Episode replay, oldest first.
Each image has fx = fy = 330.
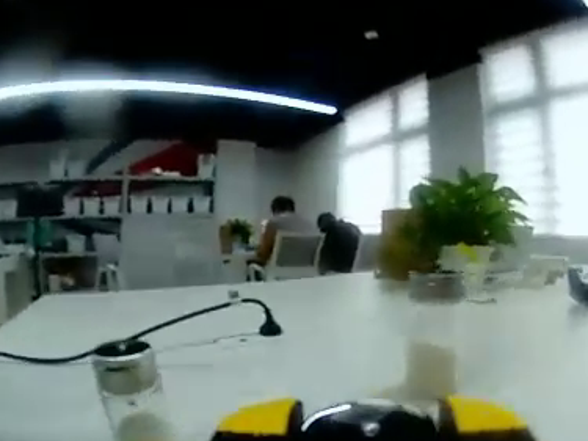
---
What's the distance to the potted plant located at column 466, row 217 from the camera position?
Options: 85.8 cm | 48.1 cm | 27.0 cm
85.8 cm
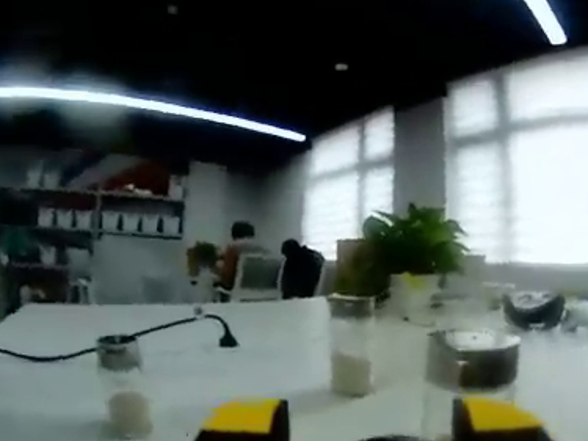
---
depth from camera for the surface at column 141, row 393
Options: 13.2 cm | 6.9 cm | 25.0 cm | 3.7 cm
25.0 cm
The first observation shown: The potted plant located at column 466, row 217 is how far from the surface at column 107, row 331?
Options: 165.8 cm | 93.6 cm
93.6 cm
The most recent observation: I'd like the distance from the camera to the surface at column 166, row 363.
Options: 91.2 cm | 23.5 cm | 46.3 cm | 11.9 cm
46.3 cm
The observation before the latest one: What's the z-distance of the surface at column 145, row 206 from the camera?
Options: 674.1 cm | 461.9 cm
461.9 cm
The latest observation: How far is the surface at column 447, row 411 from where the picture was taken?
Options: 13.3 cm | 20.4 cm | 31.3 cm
13.3 cm
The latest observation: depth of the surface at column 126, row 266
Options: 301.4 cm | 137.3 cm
137.3 cm
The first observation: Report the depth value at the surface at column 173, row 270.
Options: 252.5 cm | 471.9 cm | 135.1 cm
135.1 cm
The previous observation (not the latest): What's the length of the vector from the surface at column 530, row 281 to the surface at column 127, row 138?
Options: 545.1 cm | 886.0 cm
545.1 cm
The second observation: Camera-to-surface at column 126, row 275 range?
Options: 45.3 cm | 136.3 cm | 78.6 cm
136.3 cm
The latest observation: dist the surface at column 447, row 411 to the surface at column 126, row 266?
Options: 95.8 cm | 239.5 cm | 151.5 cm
151.5 cm
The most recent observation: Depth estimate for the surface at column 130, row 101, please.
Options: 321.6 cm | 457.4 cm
321.6 cm
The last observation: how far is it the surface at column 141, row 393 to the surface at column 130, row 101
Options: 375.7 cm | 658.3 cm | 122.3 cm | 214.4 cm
375.7 cm
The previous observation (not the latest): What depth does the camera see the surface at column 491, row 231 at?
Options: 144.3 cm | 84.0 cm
84.0 cm
